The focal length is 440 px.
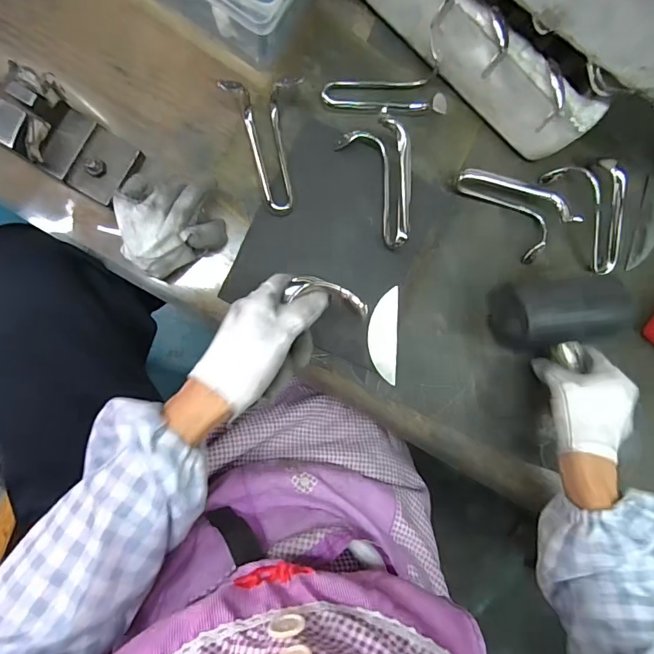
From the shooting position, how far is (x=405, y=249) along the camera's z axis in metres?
0.454

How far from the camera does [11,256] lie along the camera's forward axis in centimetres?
37.5

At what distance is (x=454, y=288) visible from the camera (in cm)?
47.5

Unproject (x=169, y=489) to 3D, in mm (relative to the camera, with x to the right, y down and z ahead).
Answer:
(-102, 106, 288)

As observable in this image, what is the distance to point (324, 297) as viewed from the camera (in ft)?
1.112

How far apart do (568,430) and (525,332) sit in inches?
3.65

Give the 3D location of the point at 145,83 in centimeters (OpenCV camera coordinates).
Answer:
(-17.9, -24.0, 43.8)

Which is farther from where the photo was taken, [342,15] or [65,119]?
[342,15]

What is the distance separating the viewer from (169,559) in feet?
1.313

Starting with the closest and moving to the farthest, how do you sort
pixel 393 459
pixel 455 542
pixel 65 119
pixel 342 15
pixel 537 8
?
pixel 537 8 → pixel 65 119 → pixel 342 15 → pixel 393 459 → pixel 455 542

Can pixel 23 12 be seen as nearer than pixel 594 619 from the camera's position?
No

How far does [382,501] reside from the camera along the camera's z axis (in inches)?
18.36

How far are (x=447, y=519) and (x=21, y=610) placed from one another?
4.363 feet

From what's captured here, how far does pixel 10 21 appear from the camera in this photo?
42.2 cm

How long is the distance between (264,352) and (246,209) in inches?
7.64

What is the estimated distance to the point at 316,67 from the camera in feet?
1.512

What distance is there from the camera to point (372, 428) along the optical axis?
557mm

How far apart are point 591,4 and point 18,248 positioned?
0.488 meters

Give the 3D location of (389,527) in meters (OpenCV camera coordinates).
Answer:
(0.065, 0.207, 0.458)

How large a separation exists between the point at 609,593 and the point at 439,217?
36.6 centimetres

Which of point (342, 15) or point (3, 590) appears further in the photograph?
point (342, 15)

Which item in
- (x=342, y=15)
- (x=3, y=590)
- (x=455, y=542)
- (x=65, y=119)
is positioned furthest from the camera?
(x=455, y=542)

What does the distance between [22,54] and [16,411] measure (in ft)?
1.095
